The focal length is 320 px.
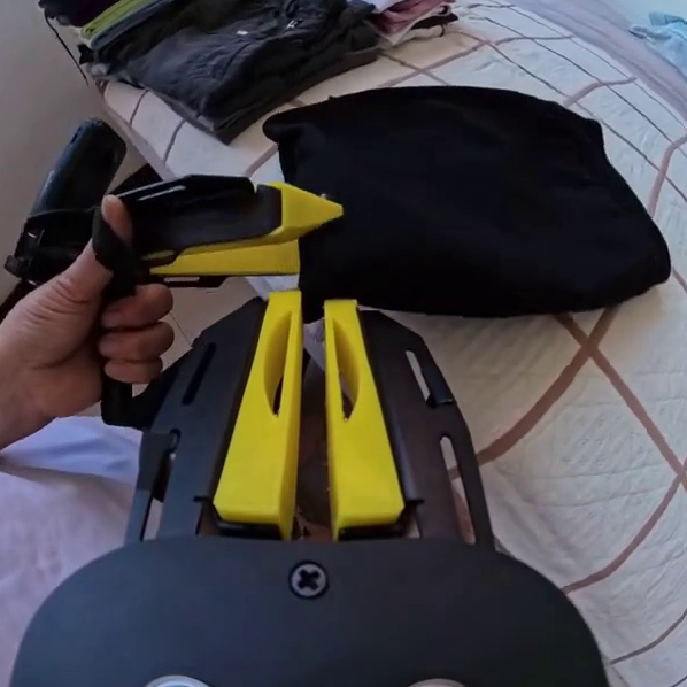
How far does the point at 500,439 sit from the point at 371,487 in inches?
8.34

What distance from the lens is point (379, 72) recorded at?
0.360 m

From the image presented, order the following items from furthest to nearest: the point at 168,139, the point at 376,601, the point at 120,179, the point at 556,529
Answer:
the point at 120,179 → the point at 168,139 → the point at 556,529 → the point at 376,601

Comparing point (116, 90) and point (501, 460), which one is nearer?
point (501, 460)

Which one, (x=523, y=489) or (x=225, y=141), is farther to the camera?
(x=225, y=141)

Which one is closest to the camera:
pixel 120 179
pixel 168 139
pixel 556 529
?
pixel 556 529

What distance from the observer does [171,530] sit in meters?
0.053

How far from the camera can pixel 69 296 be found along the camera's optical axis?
0.388ft

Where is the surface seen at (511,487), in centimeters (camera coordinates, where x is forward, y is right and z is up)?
(22.9, 13.9, -11.6)

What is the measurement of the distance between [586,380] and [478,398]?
10.3 cm

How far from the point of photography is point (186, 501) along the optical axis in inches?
2.29

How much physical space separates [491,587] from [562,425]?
240 millimetres

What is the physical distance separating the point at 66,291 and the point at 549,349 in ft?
1.094

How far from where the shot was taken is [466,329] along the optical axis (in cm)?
25.7

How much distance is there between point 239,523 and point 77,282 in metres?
0.136

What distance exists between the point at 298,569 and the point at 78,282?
153 millimetres

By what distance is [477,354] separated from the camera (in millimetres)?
251

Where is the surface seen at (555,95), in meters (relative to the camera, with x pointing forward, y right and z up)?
(0.329, 0.320, 0.356)

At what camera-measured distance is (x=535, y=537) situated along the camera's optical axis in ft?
0.729

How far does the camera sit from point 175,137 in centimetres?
37.2

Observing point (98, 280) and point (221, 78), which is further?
point (221, 78)

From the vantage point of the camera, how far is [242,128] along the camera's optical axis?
330 millimetres

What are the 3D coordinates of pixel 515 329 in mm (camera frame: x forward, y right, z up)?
(250, 145, 12)
